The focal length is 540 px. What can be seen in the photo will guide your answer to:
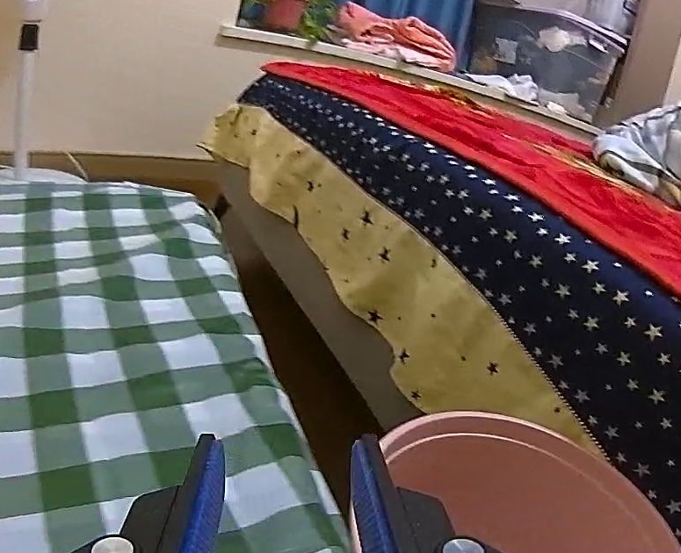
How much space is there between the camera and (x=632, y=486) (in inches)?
13.59

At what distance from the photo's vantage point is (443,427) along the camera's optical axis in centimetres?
36.8

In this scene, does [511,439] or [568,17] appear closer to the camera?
[511,439]

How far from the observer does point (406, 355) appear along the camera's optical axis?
55.8 cm

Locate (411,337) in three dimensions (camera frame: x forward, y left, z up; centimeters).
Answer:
(55.8, -7.4, -6.3)

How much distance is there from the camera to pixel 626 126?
1120 millimetres

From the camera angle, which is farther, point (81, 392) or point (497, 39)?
point (497, 39)

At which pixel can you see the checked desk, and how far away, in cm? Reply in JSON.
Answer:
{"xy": [7, 288], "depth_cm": 34.9}

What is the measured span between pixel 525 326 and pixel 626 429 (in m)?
0.131

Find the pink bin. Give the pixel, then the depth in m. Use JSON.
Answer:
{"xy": [546, 515], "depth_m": 0.380}

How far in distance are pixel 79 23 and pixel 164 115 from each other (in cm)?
38.6

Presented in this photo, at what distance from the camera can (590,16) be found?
7.440 feet

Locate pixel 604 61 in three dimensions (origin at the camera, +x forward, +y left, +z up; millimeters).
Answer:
(2169, -1238, 1012)

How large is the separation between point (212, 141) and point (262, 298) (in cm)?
38.4

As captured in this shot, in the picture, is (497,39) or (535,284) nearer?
(535,284)

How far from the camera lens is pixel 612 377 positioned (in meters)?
0.376

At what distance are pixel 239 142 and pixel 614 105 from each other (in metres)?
2.031

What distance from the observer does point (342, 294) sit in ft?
2.292

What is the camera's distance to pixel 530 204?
0.486m
